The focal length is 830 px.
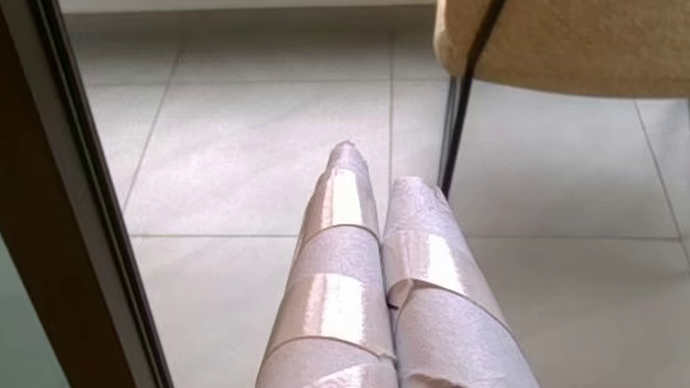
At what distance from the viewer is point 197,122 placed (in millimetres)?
2075

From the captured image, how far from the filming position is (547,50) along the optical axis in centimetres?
146.8

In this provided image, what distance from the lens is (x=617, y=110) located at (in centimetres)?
206.0

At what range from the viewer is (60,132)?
28.23 inches

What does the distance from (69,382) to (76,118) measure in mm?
342

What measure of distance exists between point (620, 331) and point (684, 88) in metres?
0.443

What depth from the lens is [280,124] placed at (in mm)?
2054

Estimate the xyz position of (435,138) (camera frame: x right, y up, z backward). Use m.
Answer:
(0.208, 0.122, -1.998)

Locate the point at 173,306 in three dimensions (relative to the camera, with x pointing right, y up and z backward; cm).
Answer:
(-34.2, -22.6, -162.8)

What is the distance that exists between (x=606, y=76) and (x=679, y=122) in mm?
641

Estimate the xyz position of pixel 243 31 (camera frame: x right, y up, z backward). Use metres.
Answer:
(-0.288, 0.445, -2.381)

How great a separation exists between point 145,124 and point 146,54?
318 millimetres

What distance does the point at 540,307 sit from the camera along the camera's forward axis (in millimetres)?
1598

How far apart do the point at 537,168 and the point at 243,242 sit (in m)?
0.679

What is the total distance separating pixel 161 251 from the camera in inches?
68.88

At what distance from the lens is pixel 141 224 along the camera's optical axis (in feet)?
5.927

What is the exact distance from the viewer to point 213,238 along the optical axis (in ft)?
5.809
